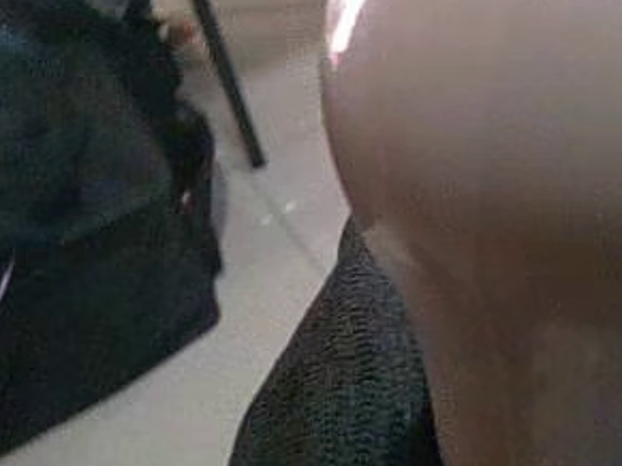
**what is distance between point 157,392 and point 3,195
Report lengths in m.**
0.269 metres

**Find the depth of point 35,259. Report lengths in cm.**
91.1 centimetres

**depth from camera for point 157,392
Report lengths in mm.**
1031 millimetres

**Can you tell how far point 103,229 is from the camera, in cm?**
93.1 centimetres

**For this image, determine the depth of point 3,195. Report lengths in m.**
0.936 metres

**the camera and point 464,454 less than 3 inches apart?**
Yes

